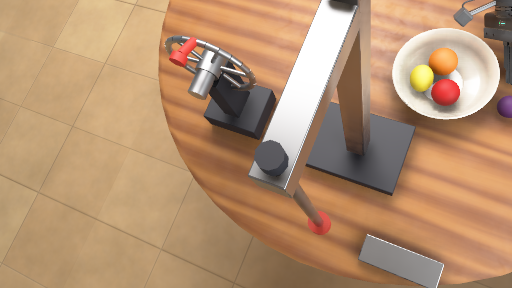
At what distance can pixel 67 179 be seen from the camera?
1932mm

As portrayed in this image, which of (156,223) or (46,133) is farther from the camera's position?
(46,133)

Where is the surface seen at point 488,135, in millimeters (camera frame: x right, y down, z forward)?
(441, -16, 856)

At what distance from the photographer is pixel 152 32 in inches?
81.22

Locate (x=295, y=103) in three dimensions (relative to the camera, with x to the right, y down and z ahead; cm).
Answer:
(3.5, -3.6, 39.7)

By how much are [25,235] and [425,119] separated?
170.1 centimetres

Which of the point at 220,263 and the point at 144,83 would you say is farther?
the point at 144,83

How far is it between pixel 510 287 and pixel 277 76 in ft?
3.48

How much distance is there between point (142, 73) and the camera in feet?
6.58

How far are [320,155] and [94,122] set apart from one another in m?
1.39

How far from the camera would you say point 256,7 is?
106.6 cm

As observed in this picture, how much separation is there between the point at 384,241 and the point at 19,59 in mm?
2048

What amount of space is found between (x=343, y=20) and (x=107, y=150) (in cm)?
168.4

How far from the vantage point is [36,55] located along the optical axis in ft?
7.17

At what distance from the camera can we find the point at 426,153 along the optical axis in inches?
34.36

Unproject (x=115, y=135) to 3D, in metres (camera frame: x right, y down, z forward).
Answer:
(-0.604, -0.037, 1.942)

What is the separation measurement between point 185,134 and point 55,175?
3.908ft

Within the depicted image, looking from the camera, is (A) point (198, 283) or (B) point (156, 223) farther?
(B) point (156, 223)

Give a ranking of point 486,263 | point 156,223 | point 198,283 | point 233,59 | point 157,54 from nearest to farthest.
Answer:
1. point 233,59
2. point 486,263
3. point 198,283
4. point 156,223
5. point 157,54

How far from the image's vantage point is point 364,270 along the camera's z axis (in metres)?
0.83

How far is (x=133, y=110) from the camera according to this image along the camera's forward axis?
1959mm

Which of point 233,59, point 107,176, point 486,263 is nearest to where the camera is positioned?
point 233,59

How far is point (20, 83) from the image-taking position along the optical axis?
2155 mm
